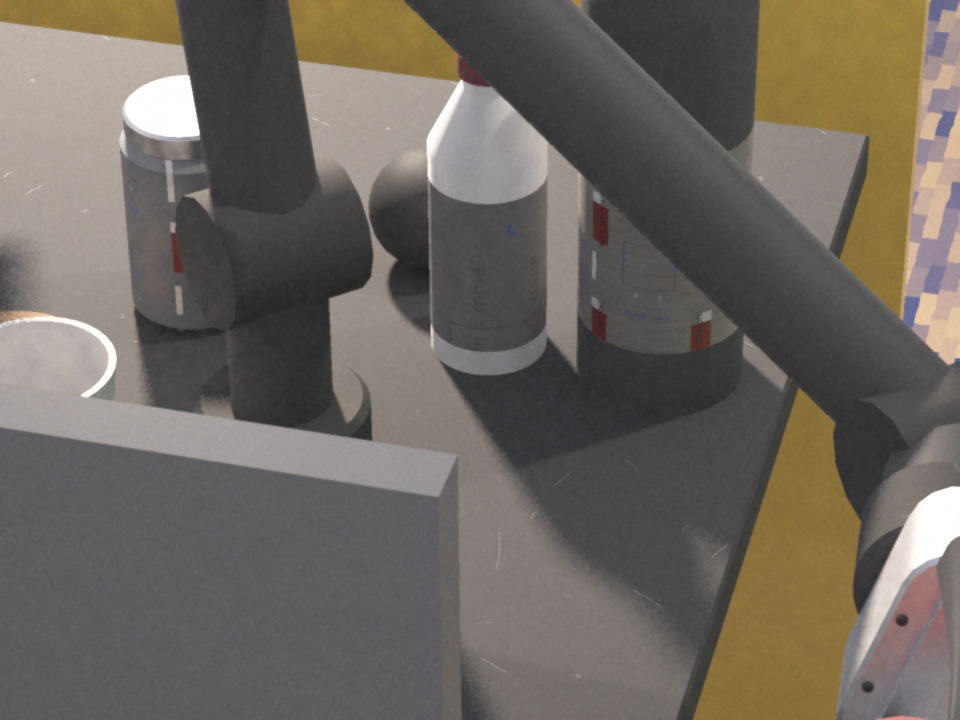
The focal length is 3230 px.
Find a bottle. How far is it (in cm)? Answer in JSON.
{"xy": [486, 232], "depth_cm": 166.2}
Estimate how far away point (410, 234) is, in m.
1.757
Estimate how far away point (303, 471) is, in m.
0.902
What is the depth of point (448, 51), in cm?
213.3
